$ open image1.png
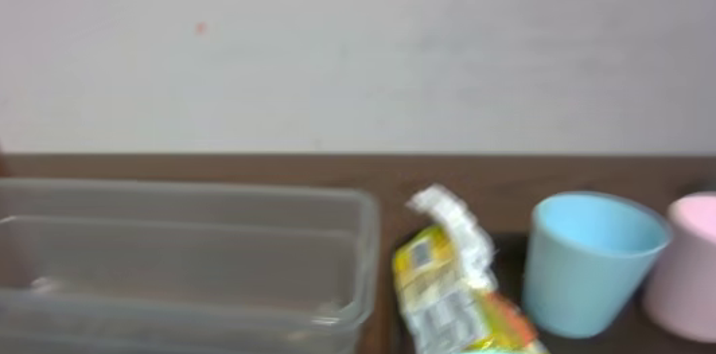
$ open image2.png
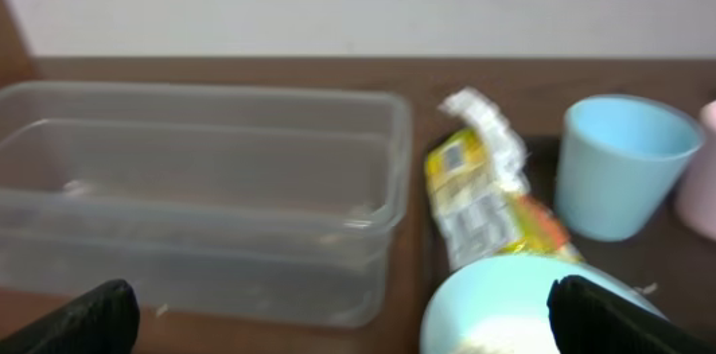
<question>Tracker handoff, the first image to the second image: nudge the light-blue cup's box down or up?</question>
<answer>up</answer>
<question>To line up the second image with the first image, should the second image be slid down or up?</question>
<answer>down</answer>
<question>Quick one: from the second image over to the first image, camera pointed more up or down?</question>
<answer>up</answer>
